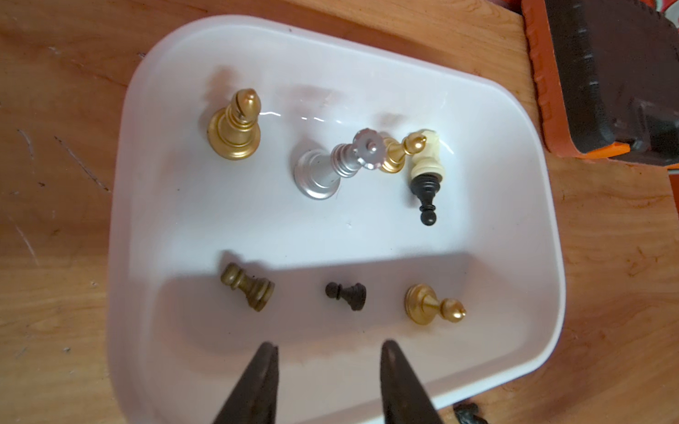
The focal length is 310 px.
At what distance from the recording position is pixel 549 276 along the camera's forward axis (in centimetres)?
21.0

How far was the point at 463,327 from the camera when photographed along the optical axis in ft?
0.731

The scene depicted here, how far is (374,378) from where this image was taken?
0.540 feet

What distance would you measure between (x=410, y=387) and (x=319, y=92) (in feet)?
0.490

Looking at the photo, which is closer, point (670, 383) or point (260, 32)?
point (260, 32)

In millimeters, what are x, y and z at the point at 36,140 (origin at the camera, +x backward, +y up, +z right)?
(-138, 32, -144)

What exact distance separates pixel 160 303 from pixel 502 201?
9.06 inches

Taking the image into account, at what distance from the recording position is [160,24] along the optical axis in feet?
0.549

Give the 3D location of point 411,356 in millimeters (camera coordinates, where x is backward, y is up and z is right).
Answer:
(-187, -77, 41)

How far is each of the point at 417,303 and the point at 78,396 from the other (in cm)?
18.7

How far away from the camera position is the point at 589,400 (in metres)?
0.316

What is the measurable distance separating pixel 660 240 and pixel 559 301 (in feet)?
1.240

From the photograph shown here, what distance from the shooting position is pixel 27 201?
0.135 m

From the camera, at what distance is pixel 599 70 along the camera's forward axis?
297 millimetres

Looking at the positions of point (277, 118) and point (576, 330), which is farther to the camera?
point (576, 330)

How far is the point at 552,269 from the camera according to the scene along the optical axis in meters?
0.209

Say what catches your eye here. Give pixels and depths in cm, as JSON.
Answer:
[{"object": "small black pawn", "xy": [346, 295], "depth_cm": 19.4}, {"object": "gold pawn", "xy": [435, 306], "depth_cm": 21.5}, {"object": "silver queen", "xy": [336, 164], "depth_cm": 15.9}, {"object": "gold bishop", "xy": [234, 126], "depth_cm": 14.6}, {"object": "dull gold rook", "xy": [250, 288], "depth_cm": 16.8}, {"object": "storage box", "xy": [357, 240], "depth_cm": 21.1}]

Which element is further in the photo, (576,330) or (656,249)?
(656,249)
